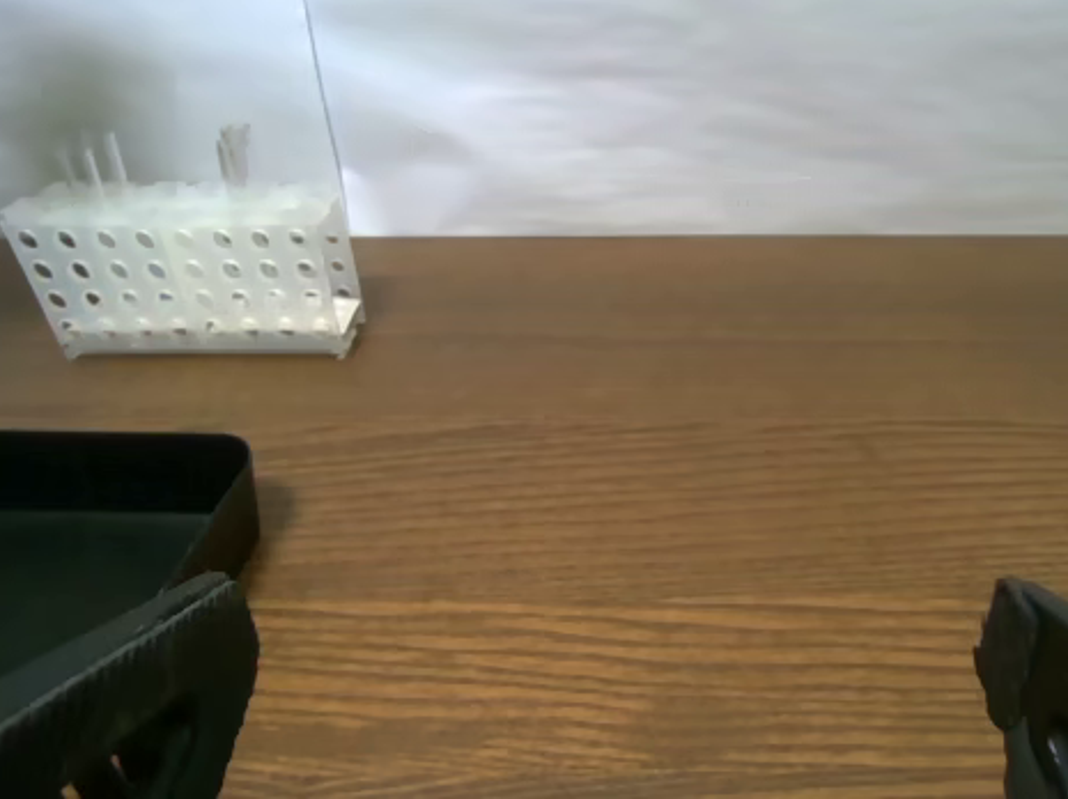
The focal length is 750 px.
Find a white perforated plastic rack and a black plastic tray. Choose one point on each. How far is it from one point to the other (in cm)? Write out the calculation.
White perforated plastic rack: at (175, 267), depth ≈ 43.2 cm
Black plastic tray: at (49, 524), depth ≈ 34.1 cm
Gap in the image plane ≈ 13.4 cm
Depth gap = 43.2 − 34.1 = 9.1 cm
Total distance = √(gap in the image plane² + depth gap²) = √(13.4² + 9.1²) = 16.2 cm
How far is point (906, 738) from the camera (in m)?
0.26
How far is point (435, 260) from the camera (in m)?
0.58
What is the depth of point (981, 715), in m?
0.27
